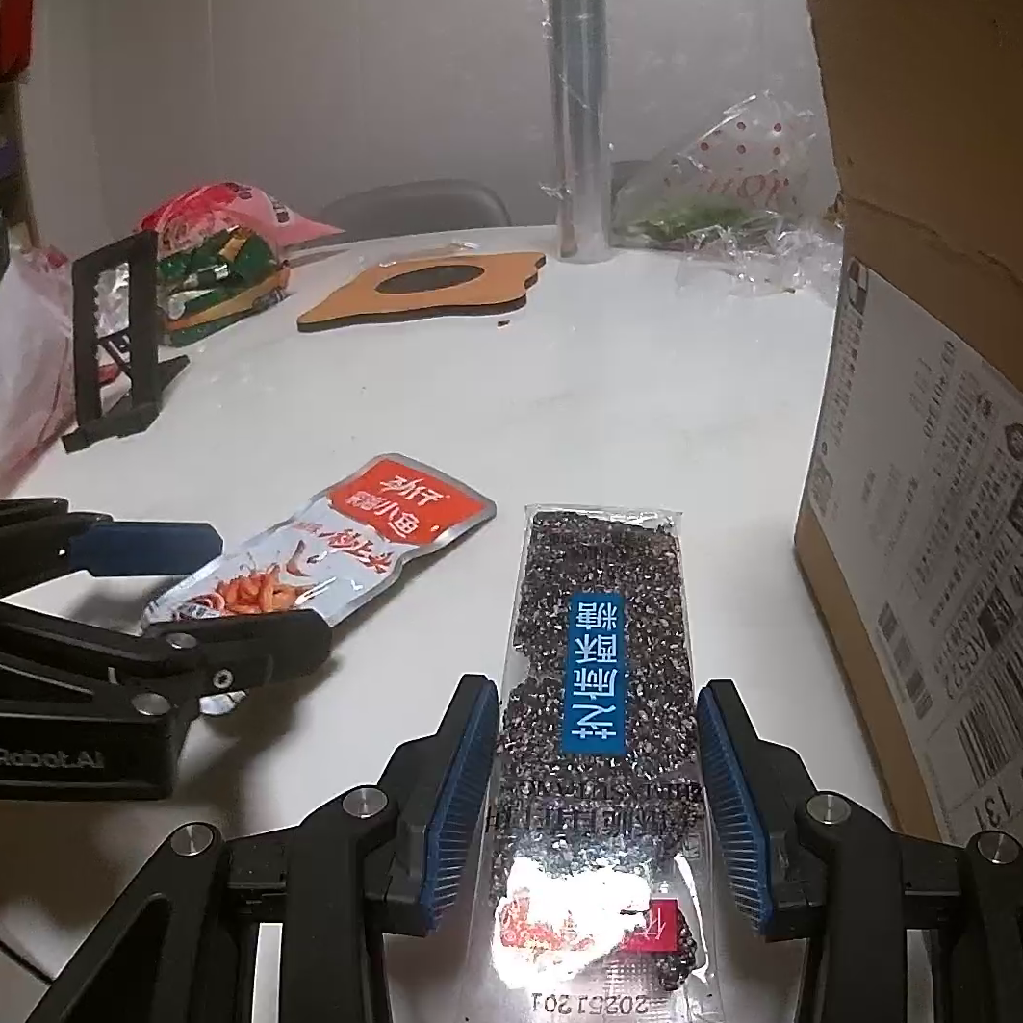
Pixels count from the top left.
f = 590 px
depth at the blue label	14.0 cm.
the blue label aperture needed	1.3 cm.
